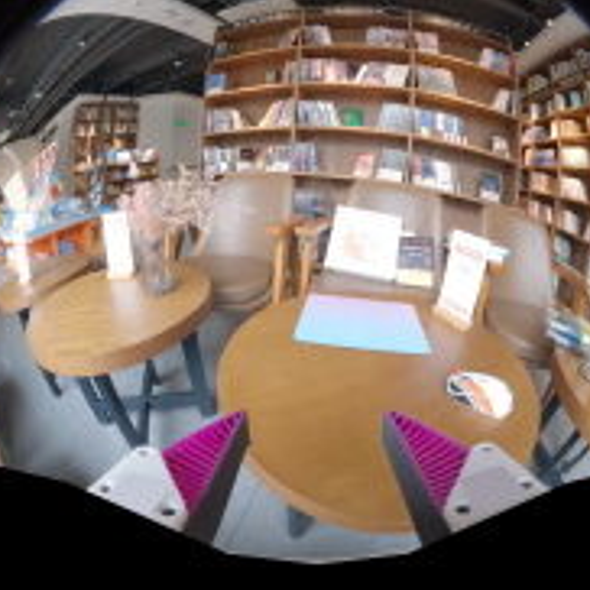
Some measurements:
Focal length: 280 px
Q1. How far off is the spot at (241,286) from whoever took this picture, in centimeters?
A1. Approximately 99.7 cm.

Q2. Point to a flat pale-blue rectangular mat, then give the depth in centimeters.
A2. (364,325), 57.6 cm

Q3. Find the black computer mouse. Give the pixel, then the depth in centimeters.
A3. Not found.

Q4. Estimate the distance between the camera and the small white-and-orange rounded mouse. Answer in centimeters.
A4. Approximately 34.7 cm.

